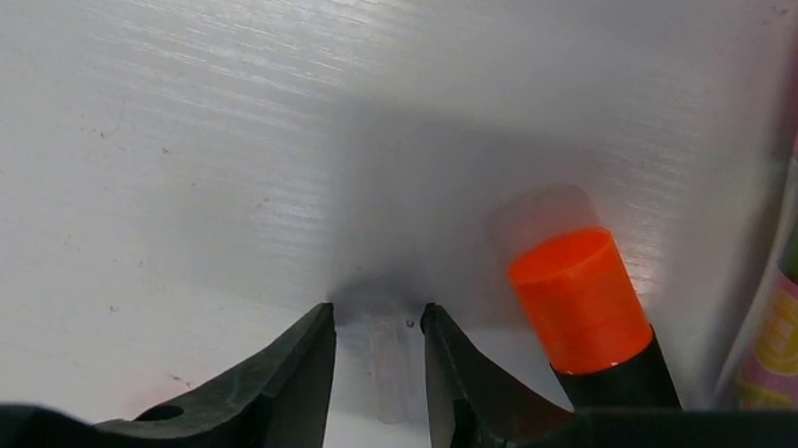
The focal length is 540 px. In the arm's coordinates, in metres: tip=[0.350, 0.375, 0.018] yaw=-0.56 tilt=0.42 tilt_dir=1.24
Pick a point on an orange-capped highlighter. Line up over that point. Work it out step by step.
Orange-capped highlighter: at (572, 284)
Going straight down, the gripper lands at: (378, 315)
Gap right in the image ≈ 0.048 m
Gap up in the image ≈ 0.022 m
Image right, in the arm's axes = (cos(yaw), sin(yaw)) = (cos(-0.56), sin(-0.56)) = (0.847, -0.531)
Image up, in the arm's axes = (-sin(yaw), cos(yaw)) = (0.531, 0.847)
Move = gap right × image right + gap up × image up = 0.048 × (0.847, -0.531) + 0.022 × (0.531, 0.847) = (0.052, -0.007) m
Target = tip + move = (0.350, 0.375) + (0.052, -0.007) = (0.402, 0.368) m
Length of the move = √(0.052² + (-0.007)²) = 0.052 m
Lined up before the move (within 0.02 m)? 0.052 ≥ 0.02, so no
